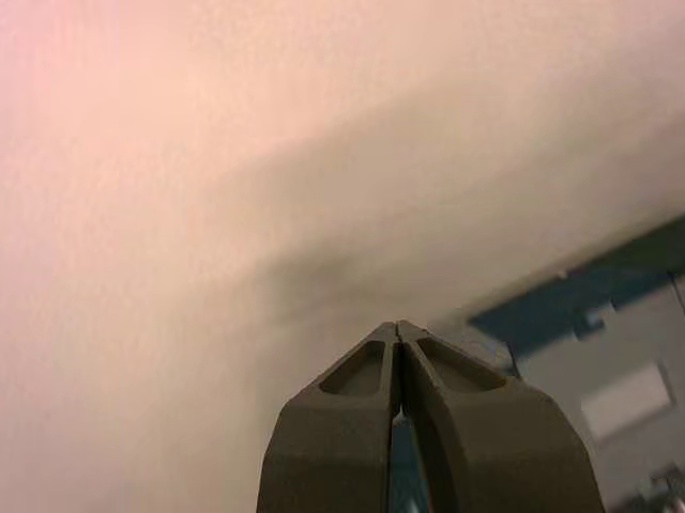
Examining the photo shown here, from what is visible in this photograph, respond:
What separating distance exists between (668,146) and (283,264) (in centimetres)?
28.4

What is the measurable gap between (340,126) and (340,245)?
78 mm

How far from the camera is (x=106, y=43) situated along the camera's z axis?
0.970 ft

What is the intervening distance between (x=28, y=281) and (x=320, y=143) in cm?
20.4

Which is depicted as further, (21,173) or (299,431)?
(21,173)

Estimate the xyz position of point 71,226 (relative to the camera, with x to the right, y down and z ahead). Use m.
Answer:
(-0.170, -0.019, 0.299)

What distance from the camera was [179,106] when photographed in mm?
300

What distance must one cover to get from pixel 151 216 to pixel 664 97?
14.20 inches

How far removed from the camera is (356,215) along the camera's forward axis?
12.13 inches

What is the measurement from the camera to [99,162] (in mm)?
299

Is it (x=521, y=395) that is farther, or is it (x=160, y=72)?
(x=160, y=72)

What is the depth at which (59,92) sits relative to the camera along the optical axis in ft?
0.969

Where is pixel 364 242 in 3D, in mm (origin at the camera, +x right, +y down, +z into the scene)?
(15, -10, 309)

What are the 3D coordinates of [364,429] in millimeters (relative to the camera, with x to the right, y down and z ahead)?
(4, 29, 76)

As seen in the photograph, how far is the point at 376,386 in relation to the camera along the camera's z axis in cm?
9.3

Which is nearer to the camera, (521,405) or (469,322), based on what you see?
(521,405)

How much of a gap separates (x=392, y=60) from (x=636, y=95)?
0.175 meters

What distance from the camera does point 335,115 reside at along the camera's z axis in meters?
0.305

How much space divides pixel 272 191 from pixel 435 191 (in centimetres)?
10.8

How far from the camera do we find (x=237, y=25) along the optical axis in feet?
0.981

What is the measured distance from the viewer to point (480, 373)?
0.095 metres
